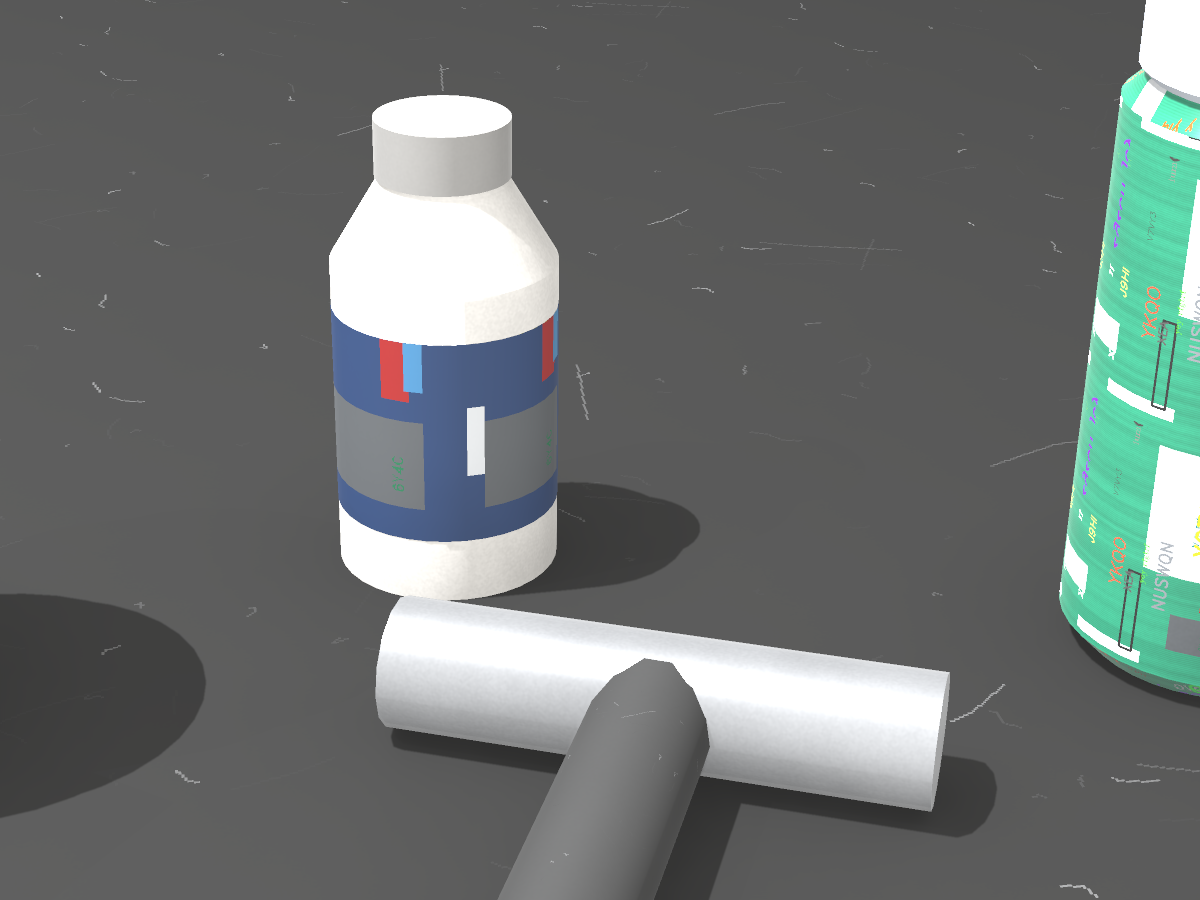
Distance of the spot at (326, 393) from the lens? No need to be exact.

596 millimeters

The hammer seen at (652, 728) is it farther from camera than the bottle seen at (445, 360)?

no

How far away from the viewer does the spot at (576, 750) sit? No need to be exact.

405 millimeters

